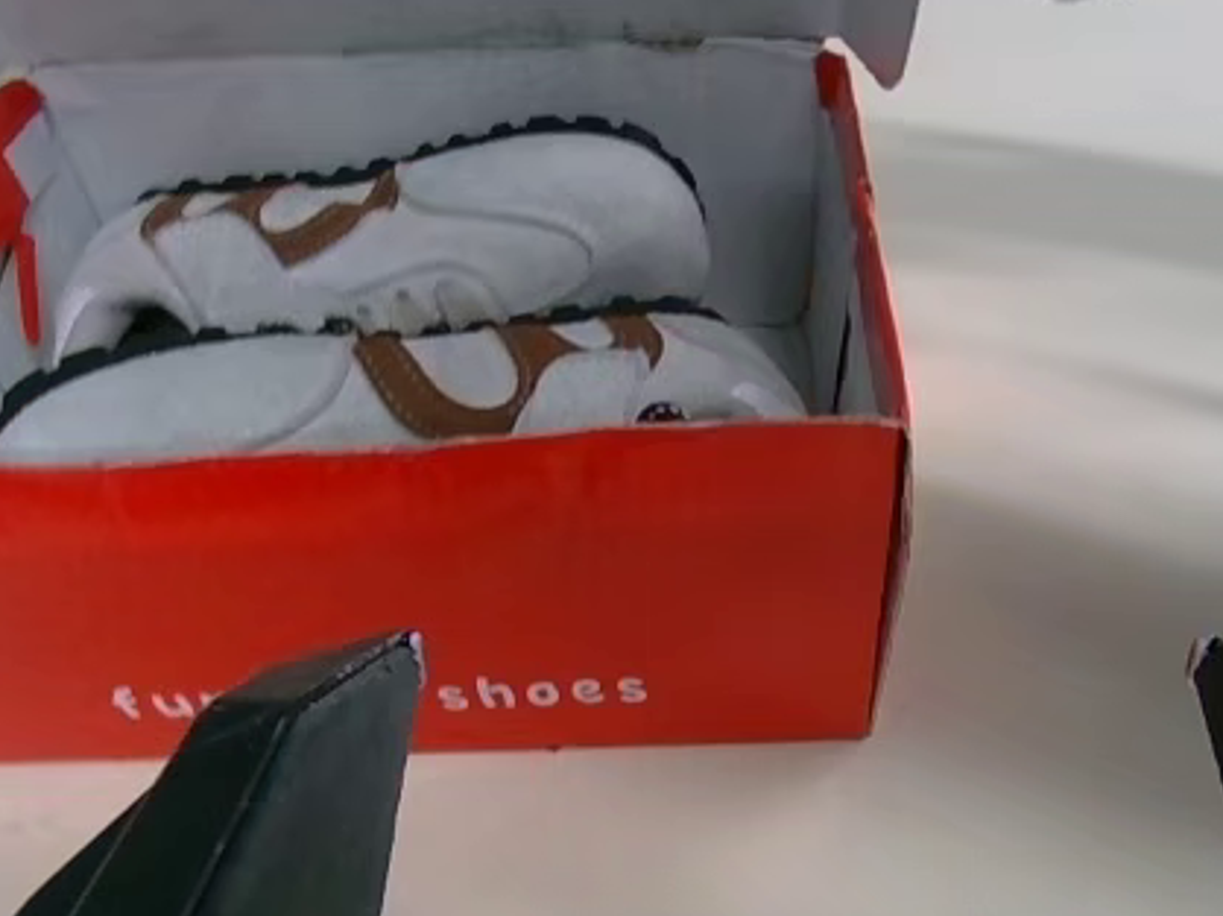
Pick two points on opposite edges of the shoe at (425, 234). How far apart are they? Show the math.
Physical size ≈ 14.9 cm
Opposite edges: (69, 282), (696, 199)
Size in pixels = √((696 − 69)² + (282 − 199)²) = 632 px
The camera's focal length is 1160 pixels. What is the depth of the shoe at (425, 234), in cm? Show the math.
Depth = focal length × physical size ÷ size in pixels = 1160 × 14.9 ÷ 632 = 27.3 cm
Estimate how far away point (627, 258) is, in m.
0.262
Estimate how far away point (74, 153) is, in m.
0.287
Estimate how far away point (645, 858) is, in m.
0.212
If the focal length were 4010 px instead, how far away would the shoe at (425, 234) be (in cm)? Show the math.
Depth = focal length × physical size ÷ size in pixels = 4010 × 14.9 ÷ 632 = 94.5 cm
